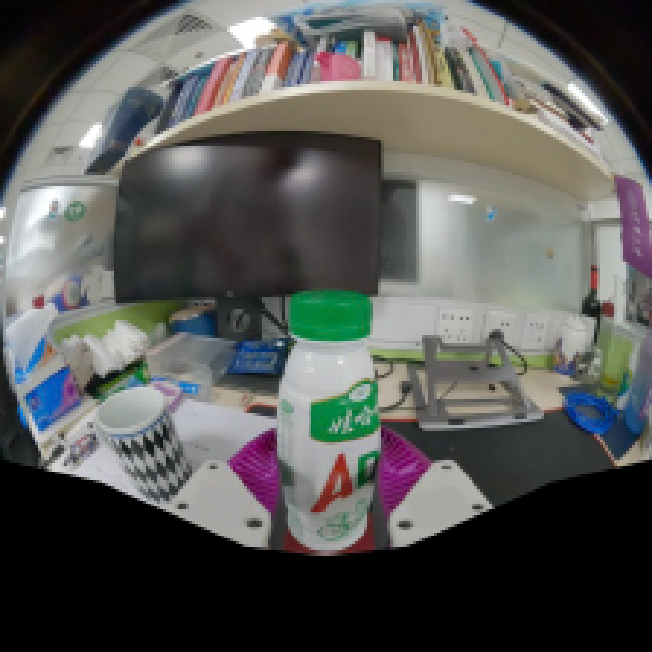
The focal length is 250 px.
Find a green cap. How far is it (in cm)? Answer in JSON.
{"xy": [327, 315], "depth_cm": 9.6}
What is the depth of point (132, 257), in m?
0.386
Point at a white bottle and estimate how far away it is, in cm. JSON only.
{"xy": [330, 420], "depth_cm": 9.6}
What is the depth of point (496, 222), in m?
0.450
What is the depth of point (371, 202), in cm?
43.6
